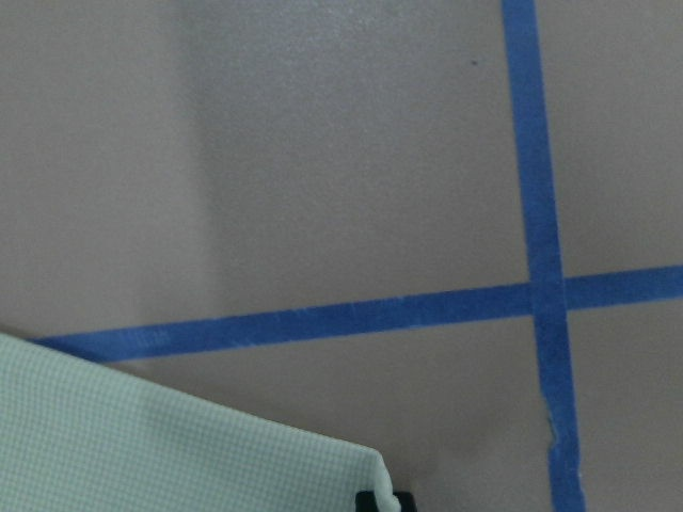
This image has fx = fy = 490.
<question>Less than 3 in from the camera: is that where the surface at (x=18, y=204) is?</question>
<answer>no</answer>
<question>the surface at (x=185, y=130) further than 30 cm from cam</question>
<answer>no</answer>
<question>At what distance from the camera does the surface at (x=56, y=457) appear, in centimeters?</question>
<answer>15.1 cm</answer>
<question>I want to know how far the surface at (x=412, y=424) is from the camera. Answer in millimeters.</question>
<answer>154 mm</answer>
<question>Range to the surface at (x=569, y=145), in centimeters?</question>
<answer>15.0 cm</answer>
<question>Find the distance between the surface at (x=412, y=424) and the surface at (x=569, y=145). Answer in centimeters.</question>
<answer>9.8 cm</answer>
